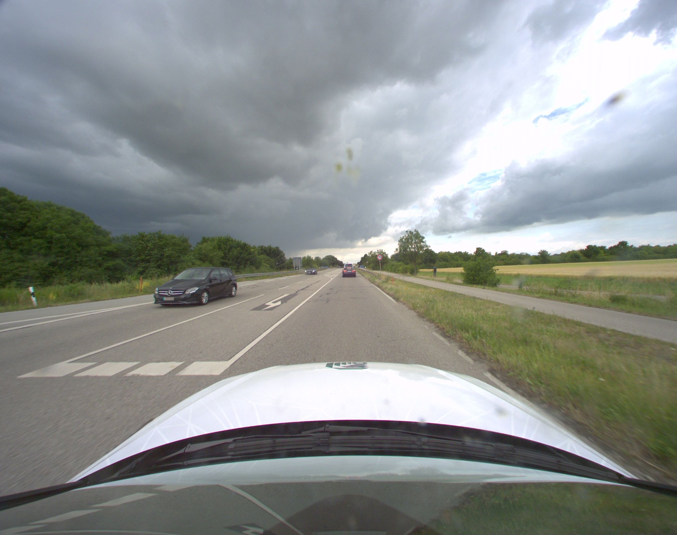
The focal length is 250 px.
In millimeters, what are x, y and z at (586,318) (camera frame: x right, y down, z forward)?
(6575, 1386, 6852)

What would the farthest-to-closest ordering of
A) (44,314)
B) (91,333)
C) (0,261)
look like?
(0,261) → (44,314) → (91,333)

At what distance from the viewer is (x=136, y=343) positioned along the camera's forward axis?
16.9 feet

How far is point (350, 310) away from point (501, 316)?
4.36m

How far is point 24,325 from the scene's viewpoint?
7.01 m

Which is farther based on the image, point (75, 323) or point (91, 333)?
point (75, 323)

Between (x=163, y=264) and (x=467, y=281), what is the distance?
29794 mm

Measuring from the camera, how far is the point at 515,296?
11.8 metres

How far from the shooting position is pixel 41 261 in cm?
1905

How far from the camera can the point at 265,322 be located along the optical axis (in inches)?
274

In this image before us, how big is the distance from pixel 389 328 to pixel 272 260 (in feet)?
203

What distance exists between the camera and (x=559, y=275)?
26.0m

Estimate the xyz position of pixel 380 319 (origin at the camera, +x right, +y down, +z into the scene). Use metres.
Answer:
(1.06, 1.49, 7.15)

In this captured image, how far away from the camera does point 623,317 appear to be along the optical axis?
6.88 m

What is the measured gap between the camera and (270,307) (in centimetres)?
944

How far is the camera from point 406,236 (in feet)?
124

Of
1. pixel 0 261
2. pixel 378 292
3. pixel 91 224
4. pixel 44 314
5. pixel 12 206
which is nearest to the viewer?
pixel 44 314

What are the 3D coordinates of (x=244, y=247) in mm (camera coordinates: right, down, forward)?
(-17087, -3169, 44023)

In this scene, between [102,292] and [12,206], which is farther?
[12,206]

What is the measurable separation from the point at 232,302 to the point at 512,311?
10.4 metres

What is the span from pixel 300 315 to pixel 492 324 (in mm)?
5193

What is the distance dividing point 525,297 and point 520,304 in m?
2.54

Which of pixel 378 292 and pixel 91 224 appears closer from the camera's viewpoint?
pixel 378 292
